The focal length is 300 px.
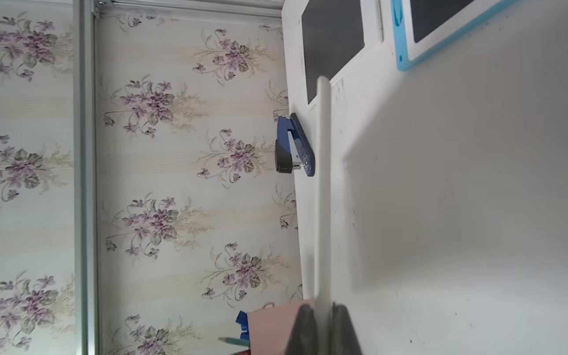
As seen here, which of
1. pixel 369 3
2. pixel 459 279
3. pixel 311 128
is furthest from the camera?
pixel 311 128

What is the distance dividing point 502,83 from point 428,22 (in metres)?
0.070

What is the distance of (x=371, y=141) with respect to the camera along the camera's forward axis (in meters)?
0.275

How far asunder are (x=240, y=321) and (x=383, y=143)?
0.371 meters

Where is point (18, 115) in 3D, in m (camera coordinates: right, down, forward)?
(-0.478, -0.109, 0.599)

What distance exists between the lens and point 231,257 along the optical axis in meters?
0.665

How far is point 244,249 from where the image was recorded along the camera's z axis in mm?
670

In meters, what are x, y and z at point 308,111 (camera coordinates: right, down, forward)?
(0.042, -0.100, 0.474)

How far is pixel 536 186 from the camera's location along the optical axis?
125 mm

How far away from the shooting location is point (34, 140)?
0.603 meters

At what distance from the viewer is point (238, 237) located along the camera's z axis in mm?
669

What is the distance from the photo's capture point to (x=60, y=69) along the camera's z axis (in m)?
0.612

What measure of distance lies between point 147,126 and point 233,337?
0.442 m

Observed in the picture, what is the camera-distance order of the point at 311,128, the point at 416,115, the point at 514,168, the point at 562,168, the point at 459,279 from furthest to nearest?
the point at 311,128 → the point at 416,115 → the point at 459,279 → the point at 514,168 → the point at 562,168

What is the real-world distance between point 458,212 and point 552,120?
0.244ft

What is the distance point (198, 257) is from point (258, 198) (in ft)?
0.535

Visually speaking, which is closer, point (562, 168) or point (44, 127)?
point (562, 168)

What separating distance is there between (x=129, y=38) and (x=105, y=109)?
14.6 centimetres

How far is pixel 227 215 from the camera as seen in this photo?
66.5 centimetres

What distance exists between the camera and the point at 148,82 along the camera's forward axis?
642 millimetres

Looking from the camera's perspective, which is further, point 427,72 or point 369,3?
point 369,3

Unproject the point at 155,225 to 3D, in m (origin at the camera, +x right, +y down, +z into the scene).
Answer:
(-0.251, 0.086, 0.641)

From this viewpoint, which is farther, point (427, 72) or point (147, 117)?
point (147, 117)
